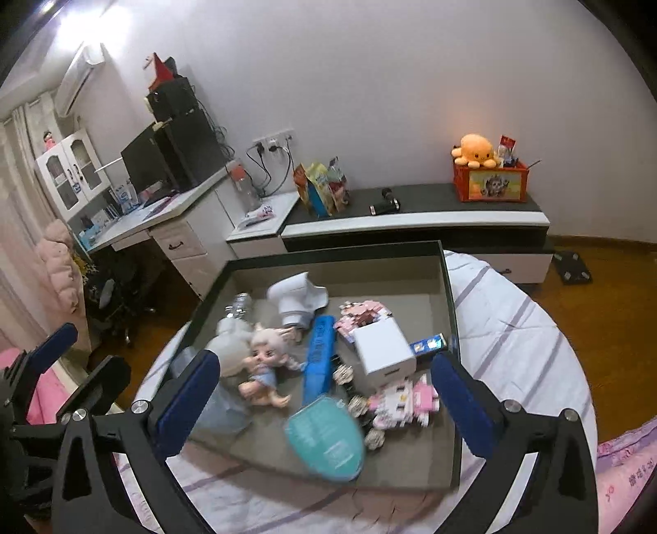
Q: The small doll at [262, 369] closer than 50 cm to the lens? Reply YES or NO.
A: YES
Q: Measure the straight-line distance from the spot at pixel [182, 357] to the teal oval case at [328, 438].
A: 16.2 cm
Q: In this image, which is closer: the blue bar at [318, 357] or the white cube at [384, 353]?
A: The white cube
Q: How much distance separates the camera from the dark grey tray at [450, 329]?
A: 19.0 cm
